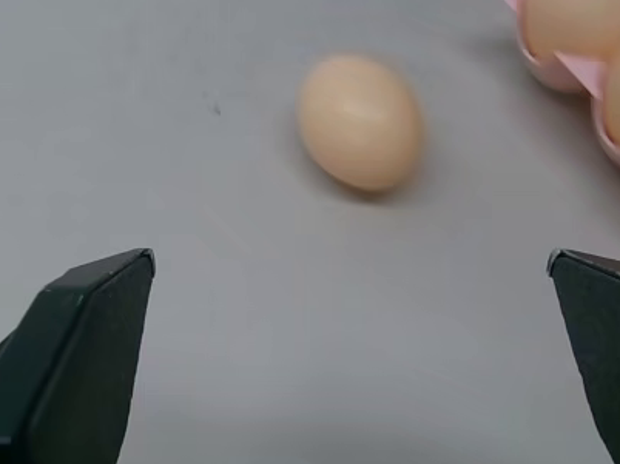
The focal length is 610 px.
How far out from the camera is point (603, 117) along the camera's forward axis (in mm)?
202

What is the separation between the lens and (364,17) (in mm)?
259

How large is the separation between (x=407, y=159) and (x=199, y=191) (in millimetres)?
71

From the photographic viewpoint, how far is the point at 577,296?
0.10 metres

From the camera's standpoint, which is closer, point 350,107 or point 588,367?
point 588,367

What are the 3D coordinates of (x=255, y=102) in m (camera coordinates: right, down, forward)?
(-0.021, -0.049, 0.231)

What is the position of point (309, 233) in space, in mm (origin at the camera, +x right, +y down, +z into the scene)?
(0, 1, 200)

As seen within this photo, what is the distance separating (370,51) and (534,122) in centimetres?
7.0

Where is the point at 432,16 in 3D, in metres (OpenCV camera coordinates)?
(0.052, -0.092, 0.260)

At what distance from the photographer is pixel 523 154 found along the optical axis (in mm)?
222

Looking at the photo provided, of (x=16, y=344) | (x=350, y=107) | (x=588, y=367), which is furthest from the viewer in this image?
(x=350, y=107)

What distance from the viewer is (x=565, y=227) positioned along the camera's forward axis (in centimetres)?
20.5

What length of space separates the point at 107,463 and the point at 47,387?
0.02 metres

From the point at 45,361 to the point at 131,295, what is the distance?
26mm

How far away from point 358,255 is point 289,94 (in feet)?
0.24

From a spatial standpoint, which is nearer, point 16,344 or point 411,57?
point 16,344

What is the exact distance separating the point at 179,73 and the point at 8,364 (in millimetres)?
192

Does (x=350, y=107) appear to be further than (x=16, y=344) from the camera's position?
Yes

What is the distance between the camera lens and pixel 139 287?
9.3cm

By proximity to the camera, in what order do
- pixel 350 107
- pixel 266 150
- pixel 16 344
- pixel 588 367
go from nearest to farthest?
1. pixel 16 344
2. pixel 588 367
3. pixel 350 107
4. pixel 266 150

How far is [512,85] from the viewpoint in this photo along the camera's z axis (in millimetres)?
239

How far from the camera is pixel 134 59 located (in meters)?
0.24

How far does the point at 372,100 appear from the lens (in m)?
0.19
